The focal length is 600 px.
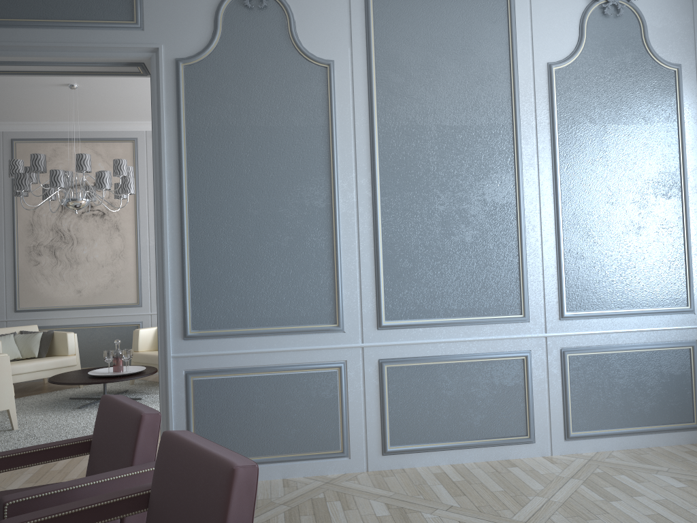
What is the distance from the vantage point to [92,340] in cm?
646

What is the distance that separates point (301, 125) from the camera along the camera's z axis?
319 cm

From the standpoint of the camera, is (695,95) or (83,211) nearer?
(695,95)

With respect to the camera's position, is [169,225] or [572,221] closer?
[169,225]

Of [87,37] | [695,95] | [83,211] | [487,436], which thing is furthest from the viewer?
[83,211]

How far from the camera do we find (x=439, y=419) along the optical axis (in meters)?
3.24

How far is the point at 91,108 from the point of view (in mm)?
5964

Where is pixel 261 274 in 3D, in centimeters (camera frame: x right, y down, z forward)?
(-45, 12, 313)

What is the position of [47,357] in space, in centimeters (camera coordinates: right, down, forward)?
(-291, 103, 584)

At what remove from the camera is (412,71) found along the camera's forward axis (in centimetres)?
328

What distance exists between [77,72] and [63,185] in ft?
5.67

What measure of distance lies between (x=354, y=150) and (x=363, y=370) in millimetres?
1170

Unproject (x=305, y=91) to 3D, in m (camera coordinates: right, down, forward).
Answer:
(-0.23, -0.84, 3.20)

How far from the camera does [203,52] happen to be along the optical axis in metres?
3.11

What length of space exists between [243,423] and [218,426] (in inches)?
5.0

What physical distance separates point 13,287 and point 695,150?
6316mm

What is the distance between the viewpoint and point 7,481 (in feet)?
10.6

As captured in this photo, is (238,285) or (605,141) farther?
(605,141)

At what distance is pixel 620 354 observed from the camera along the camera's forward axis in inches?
134

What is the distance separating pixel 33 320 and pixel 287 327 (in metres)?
4.44

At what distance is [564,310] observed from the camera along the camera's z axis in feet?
11.0

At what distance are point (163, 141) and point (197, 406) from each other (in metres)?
1.36

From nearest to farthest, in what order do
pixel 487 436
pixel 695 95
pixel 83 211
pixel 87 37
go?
pixel 87 37 → pixel 487 436 → pixel 695 95 → pixel 83 211
